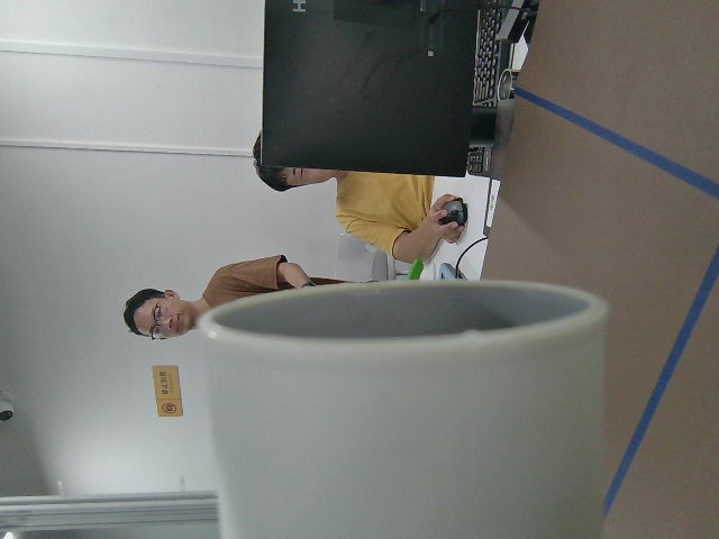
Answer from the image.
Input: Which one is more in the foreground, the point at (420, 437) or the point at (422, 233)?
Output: The point at (420, 437)
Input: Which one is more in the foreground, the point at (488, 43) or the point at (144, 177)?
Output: The point at (488, 43)
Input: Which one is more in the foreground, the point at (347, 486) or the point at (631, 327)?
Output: The point at (347, 486)
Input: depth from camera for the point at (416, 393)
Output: 10.2 cm
